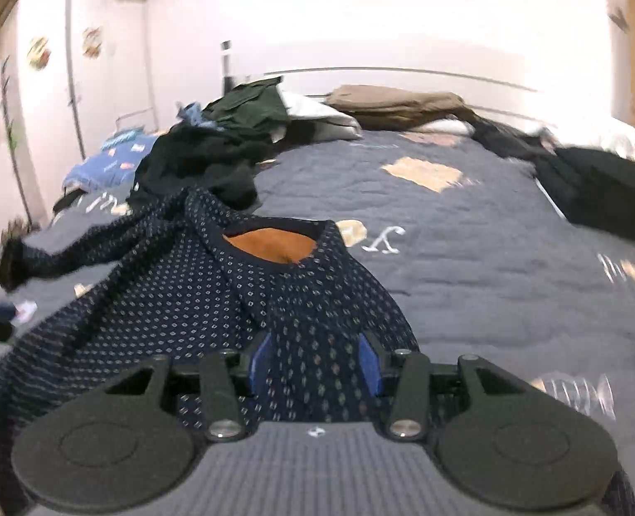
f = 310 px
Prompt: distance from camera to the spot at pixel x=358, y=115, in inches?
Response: 48.0

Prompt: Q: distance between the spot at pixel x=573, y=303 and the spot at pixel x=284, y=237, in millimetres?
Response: 408

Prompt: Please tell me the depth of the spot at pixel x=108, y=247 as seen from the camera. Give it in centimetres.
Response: 40.6

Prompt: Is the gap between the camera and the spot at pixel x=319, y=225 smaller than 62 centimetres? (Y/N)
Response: Y.

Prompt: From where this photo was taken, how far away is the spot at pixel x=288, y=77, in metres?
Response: 1.581

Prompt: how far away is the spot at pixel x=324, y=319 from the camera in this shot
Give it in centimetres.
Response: 24.6

